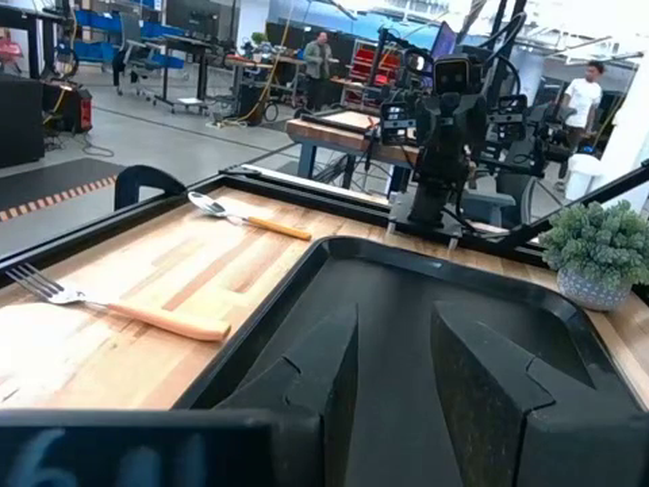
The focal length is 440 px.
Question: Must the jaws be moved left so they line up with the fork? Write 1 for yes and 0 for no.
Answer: 1

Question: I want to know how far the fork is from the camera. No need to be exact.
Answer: approximately 15 inches

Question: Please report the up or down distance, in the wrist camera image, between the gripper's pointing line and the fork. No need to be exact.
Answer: 6 inches down

